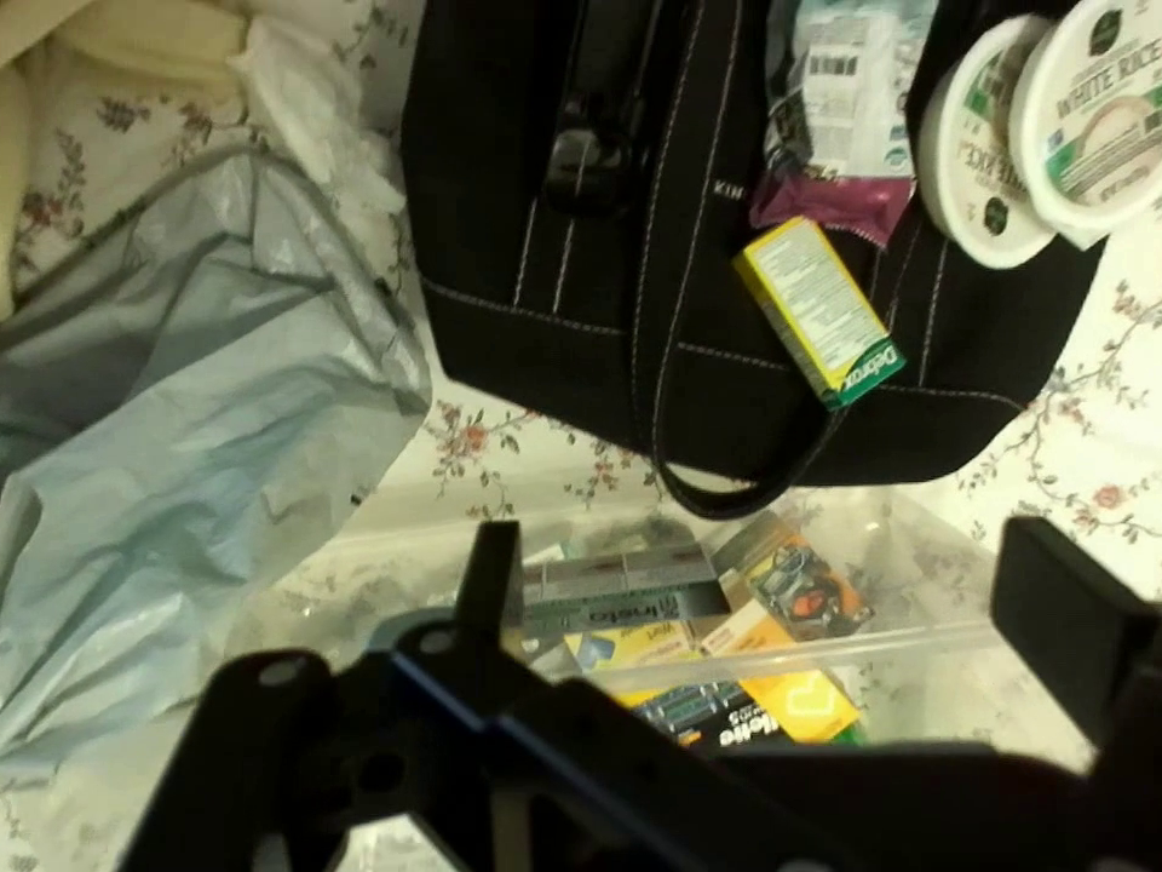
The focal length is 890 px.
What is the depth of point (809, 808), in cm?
8.7
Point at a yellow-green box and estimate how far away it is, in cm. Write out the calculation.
Position in the image: (816, 316)
Endpoints: (766, 232), (869, 390)
Span in pixels = √((869 - 766)² + (390 - 232)²) = 189 px
Physical span ≈ 10.5 cm
Depth = focal length · physical span / span in pixels = 890 · 10.5 / 189 = 49.4 cm
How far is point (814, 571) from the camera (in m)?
0.67
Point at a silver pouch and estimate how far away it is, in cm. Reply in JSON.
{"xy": [858, 90], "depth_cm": 45.4}
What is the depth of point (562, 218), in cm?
49.5
